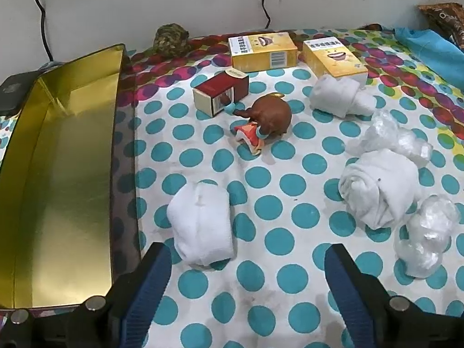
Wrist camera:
> How long is the red box located at (227, 86), as best you can tell?
Around 6.9 cm long.
> please estimate depth for the red box located at (227, 86)
The camera is 29.3 cm from the red box located at (227, 86).
> what depth is the gold tray at
About 22.9 cm.
